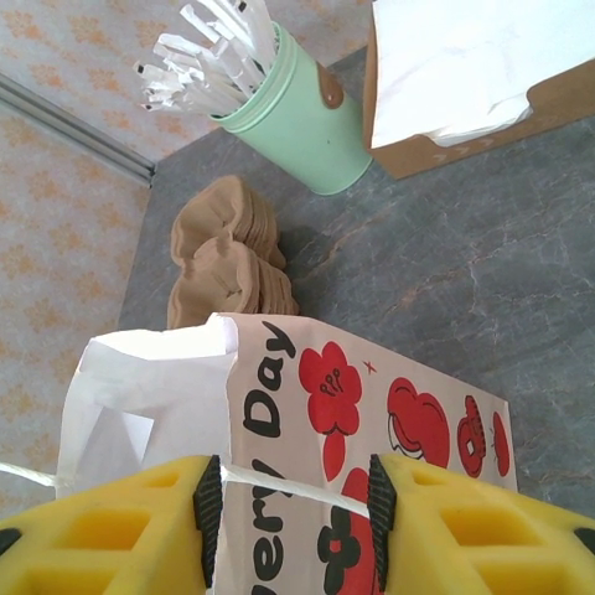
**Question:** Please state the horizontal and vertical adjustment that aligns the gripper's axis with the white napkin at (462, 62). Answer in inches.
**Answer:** The gripper should go 5.9 inches right and 2.8 inches up.

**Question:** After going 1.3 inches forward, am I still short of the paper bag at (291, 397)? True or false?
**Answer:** True.

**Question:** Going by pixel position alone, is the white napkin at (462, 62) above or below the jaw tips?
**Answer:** In the picture, the white napkin at (462, 62) is above the jaw tips.

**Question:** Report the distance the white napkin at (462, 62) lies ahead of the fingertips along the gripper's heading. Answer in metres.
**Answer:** 0.401 metres forward.

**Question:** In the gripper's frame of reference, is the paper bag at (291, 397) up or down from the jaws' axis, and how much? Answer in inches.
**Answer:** The gripper's vertical error to the paper bag at (291, 397), expressed in its own frame, is 1.7 inches down.

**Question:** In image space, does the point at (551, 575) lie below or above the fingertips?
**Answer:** In the image, the point at (551, 575) is below the fingertips.

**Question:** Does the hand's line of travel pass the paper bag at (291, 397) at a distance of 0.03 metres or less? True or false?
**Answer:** False.

